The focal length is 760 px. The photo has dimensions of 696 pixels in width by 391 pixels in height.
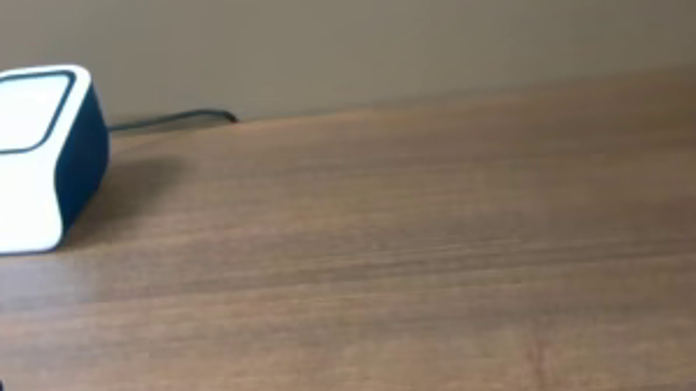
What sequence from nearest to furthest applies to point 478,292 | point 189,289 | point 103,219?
point 478,292, point 189,289, point 103,219

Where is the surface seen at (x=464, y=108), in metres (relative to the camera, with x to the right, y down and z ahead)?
(0.094, -0.071, 0.606)

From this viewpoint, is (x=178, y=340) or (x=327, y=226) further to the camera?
(x=327, y=226)

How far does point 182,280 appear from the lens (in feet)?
1.486

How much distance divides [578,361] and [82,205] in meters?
0.350

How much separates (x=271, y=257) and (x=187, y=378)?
10.1 centimetres

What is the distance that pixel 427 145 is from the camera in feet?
1.831

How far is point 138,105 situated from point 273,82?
119mm

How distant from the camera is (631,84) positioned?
0.599 meters

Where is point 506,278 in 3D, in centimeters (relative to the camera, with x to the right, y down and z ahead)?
(8.6, 4.4, 41.1)

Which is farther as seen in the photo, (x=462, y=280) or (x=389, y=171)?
(x=389, y=171)

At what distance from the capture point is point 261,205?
1.694ft

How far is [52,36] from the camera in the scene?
0.614 meters

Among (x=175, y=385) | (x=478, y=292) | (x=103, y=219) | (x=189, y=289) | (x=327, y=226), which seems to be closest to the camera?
(x=175, y=385)

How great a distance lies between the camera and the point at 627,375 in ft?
1.114

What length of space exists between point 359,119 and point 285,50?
8.4cm

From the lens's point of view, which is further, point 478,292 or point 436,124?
point 436,124

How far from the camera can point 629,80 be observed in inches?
23.94

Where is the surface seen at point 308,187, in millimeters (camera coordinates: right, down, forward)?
(-27, -7, 530)

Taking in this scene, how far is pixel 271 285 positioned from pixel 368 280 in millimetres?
56

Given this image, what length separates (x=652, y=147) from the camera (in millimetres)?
509

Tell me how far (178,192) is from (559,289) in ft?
0.929

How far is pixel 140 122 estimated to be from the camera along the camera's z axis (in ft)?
2.146
